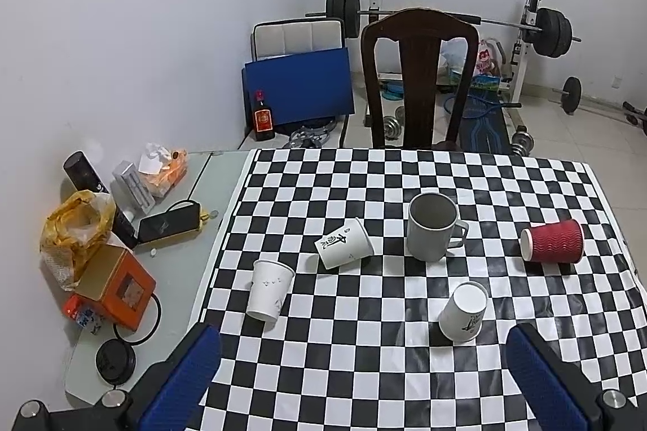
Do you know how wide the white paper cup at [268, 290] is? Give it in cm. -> 5.9
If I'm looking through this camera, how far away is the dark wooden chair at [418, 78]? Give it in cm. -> 114.8
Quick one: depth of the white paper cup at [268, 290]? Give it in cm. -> 52.4
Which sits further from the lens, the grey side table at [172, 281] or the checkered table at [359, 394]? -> grey side table
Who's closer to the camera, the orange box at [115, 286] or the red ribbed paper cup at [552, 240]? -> orange box
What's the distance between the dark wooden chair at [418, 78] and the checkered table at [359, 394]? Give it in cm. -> 104.6
